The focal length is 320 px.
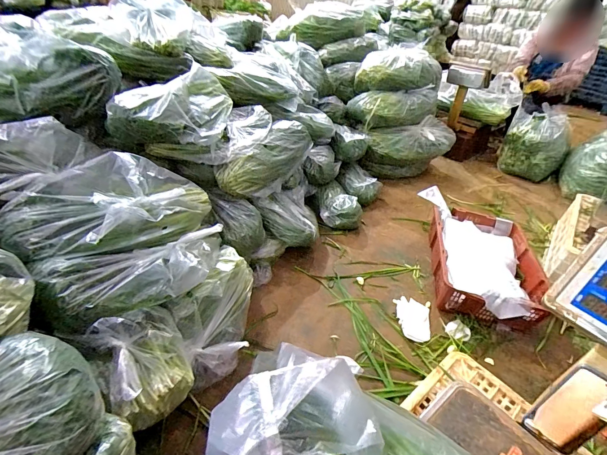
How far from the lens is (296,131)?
1260mm

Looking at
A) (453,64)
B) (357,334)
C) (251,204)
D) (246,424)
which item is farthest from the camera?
(453,64)

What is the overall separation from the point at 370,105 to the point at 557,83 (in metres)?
1.217

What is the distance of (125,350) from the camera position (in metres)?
0.603

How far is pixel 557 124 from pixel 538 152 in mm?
163

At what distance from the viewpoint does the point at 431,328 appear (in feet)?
3.170

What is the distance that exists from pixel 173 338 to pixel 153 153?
562mm

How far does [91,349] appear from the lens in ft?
1.983

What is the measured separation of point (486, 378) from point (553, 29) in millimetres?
2100

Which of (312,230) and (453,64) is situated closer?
(312,230)

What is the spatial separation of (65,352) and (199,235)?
1.349 feet

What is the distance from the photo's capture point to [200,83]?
3.496ft

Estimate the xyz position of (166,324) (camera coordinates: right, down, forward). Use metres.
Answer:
(-0.289, 0.205, 0.680)

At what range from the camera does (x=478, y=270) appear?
978 millimetres

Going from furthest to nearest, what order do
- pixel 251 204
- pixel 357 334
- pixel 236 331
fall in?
1. pixel 251 204
2. pixel 357 334
3. pixel 236 331

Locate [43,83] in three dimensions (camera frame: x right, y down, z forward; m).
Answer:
(-0.689, -0.382, 0.855)

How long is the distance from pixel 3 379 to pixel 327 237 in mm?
1004

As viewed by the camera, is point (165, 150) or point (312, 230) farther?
point (312, 230)

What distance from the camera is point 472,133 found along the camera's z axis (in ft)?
6.360

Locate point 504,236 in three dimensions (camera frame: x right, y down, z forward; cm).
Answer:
(73.9, 3.2, 118.2)

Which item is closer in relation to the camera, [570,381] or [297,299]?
[570,381]

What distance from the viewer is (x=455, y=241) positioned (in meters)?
1.113

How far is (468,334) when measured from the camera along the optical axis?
3.135 ft
